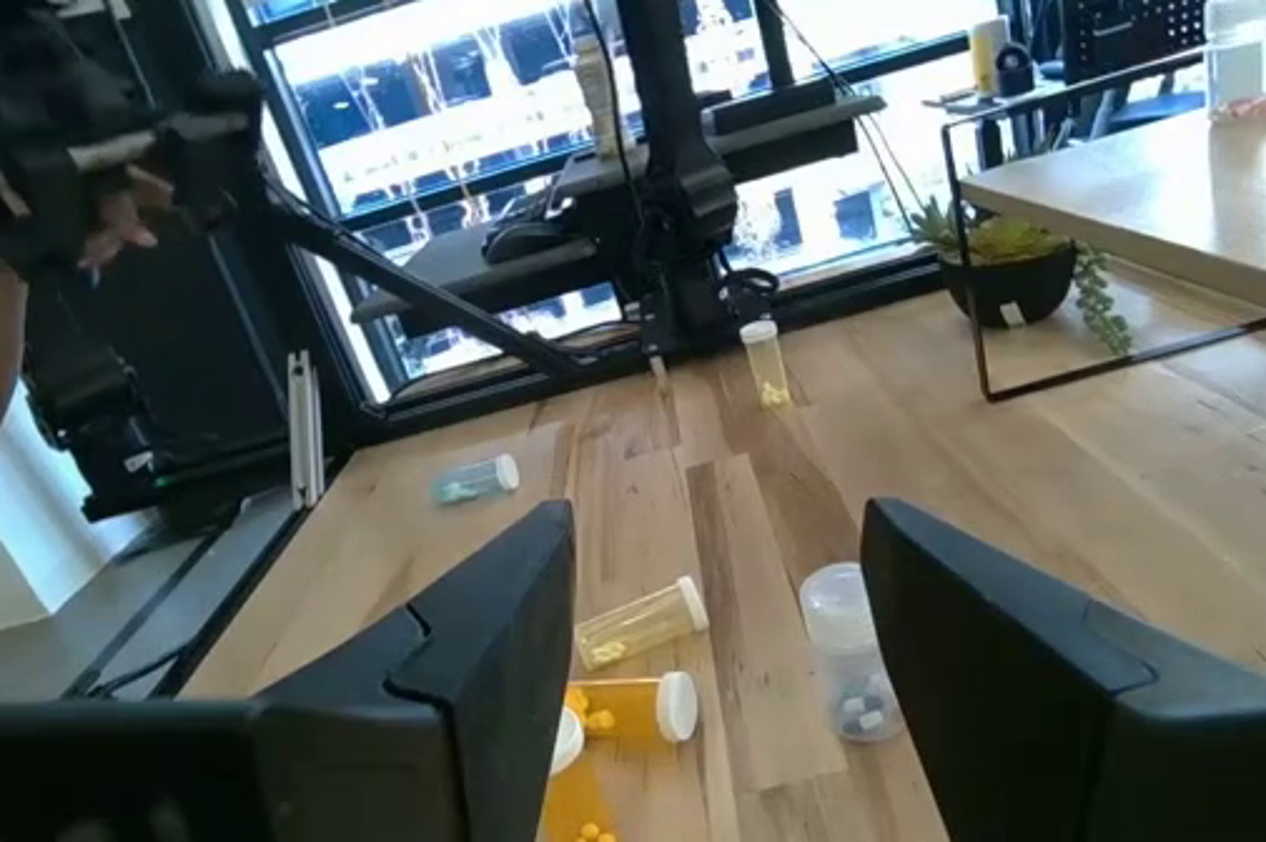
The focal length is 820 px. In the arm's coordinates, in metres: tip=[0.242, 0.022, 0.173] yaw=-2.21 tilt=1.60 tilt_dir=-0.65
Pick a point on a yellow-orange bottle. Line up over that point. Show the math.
Yellow-orange bottle: at (630, 707)
Where the gripper would land: below the picture
Offset right in the picture: about -0.067 m
Offset up in the picture: about 0.178 m
Picture right, in the arm's axes = (cos(yaw), sin(yaw)) = (cos(-2.21), sin(-2.21)) = (-0.597, -0.803)
Picture up, in the arm's axes = (-sin(yaw), cos(yaw)) = (0.803, -0.597)
Move = offset right * picture right + offset up * picture up = -0.067 * (-0.597, -0.803) + 0.178 * (0.803, -0.597) = (0.183, -0.052) m
New position = tip + move = (0.242, 0.022) + (0.183, -0.052) = (0.425, -0.030) m
Distance to move = sqrt(0.183^2 + (-0.052)^2) = 0.190 m
Lined up already (within 0.02 m)? 0.190 >= 0.02, so no
